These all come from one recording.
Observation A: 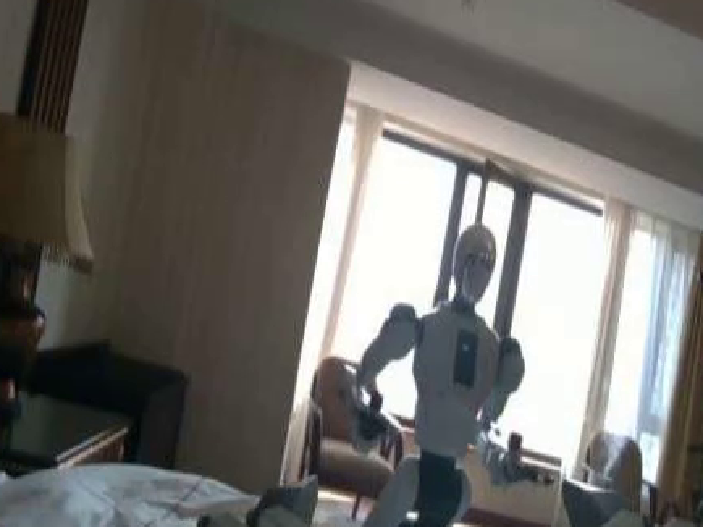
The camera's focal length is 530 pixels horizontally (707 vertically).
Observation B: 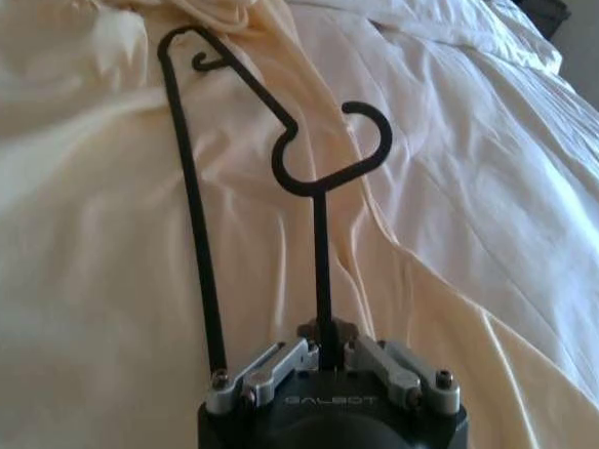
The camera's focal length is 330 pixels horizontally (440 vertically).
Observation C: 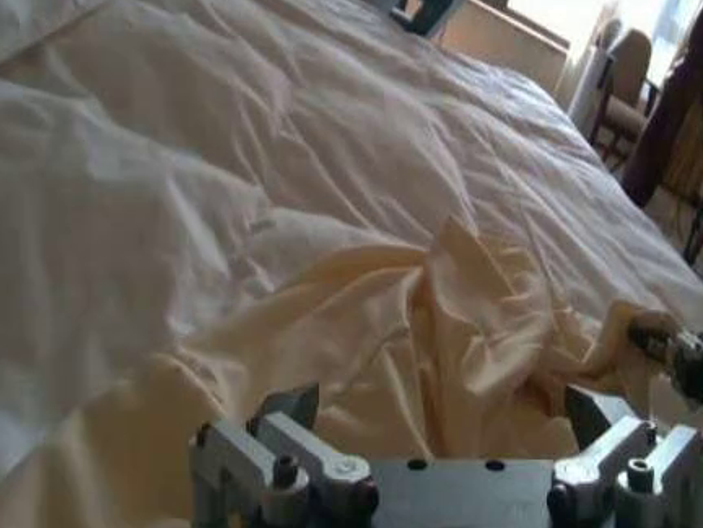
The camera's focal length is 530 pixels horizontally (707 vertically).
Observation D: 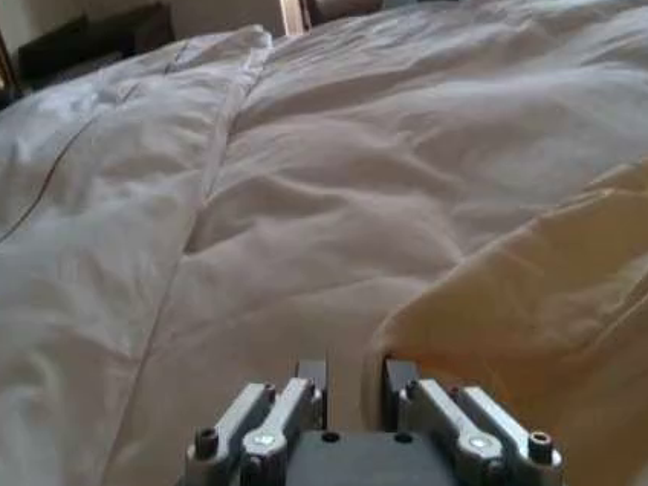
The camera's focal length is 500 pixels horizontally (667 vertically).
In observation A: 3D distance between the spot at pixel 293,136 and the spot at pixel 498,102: 1.35 metres.
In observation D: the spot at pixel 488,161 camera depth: 0.48 metres.
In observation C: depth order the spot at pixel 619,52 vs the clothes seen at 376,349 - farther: The spot at pixel 619,52.
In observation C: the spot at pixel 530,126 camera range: 1.25 metres.
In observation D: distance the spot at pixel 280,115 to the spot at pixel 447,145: 0.32 metres.
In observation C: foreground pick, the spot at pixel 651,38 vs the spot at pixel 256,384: The spot at pixel 256,384.
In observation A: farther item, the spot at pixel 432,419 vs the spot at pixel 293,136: The spot at pixel 293,136.
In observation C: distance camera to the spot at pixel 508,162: 0.94 metres.
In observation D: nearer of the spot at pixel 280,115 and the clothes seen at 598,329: The clothes seen at 598,329.
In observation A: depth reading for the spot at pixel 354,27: 3.41 metres.
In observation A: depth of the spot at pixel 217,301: 3.36 metres.
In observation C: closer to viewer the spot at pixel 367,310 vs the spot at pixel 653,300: The spot at pixel 367,310.
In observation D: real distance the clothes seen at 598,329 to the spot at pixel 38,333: 0.35 metres.
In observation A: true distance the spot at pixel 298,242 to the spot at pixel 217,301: 0.57 metres.
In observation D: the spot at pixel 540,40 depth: 0.75 metres.
